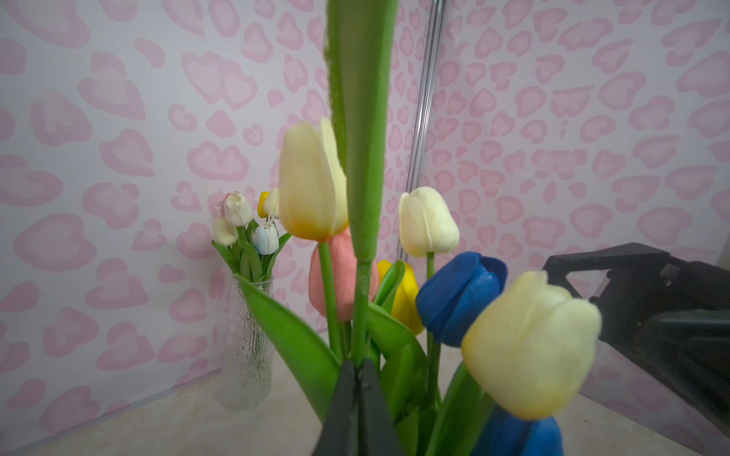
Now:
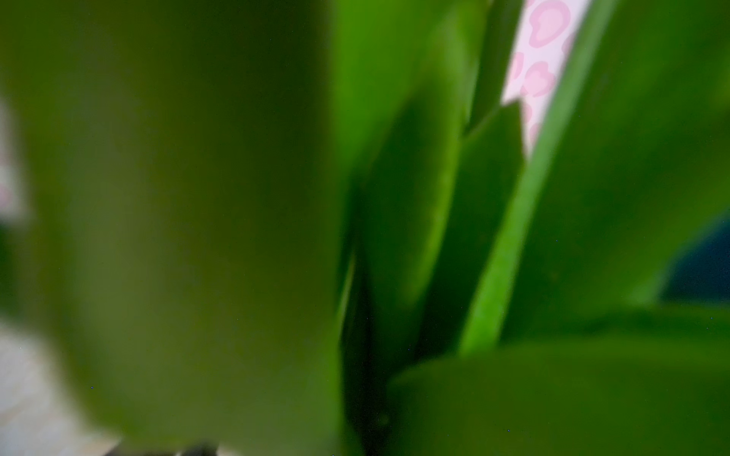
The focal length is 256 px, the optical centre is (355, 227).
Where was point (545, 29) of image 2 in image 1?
[506, 212]
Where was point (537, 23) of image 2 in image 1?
[500, 208]
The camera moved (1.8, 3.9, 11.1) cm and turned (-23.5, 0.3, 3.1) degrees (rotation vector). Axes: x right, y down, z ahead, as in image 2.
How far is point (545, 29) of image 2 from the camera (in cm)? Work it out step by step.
Match in image 1: (506, 212)
Lens distortion: small, but non-square pixels can throw off triangulation
Depth: about 51.7 cm
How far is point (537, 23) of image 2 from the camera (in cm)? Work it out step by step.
Match in image 1: (500, 208)
Lens distortion: small, but non-square pixels can throw off triangulation
Depth: about 52.2 cm
